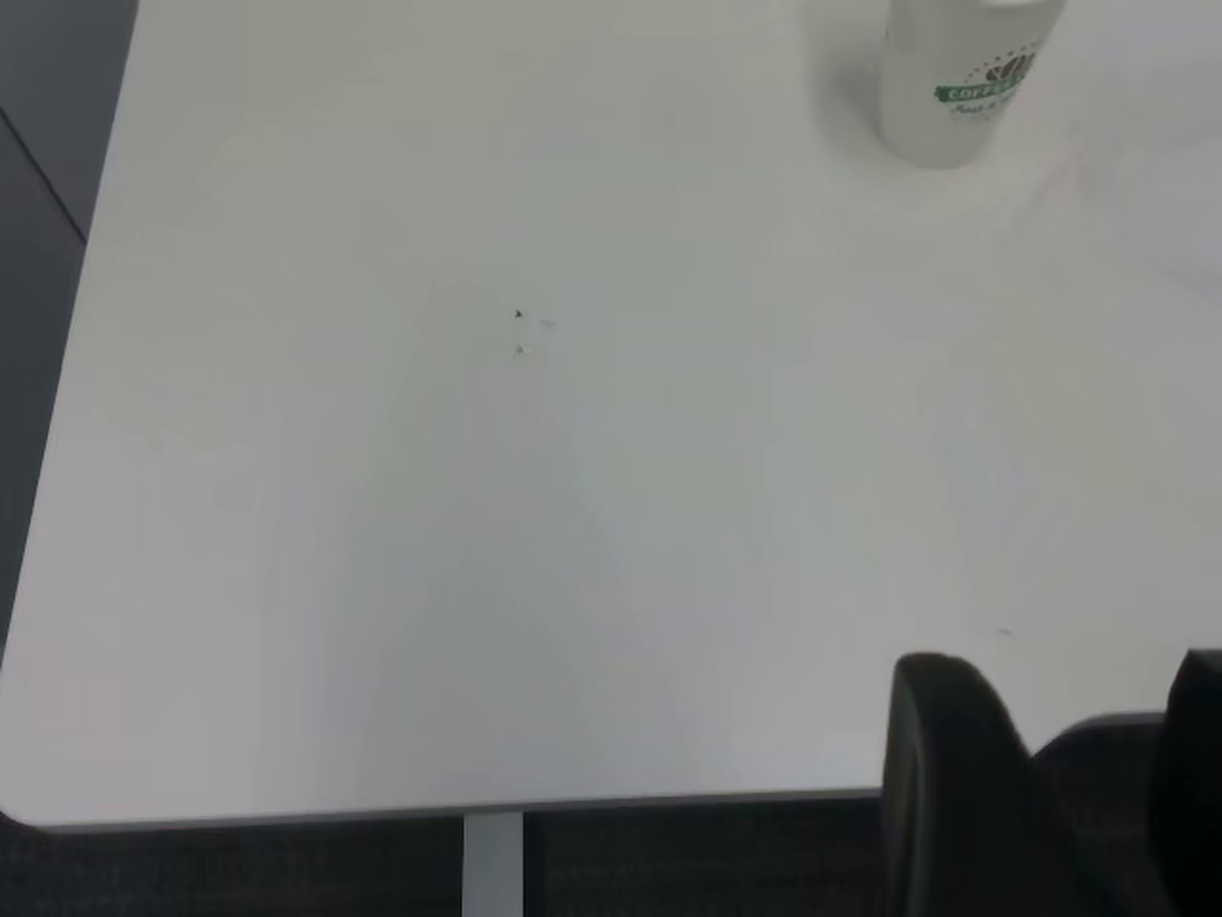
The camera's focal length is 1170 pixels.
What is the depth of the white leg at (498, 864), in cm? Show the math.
Real size ≈ 5.8 cm
Edge pixels: (463, 864), (522, 864)
Size in pixels = 522 − 463 = 59 px
Depth = focal length × real size / size in pixels = 1170 × 5.8 / 59 = 115.0 cm
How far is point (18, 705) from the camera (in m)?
0.493
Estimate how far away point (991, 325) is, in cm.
56.5
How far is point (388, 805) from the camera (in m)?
0.468
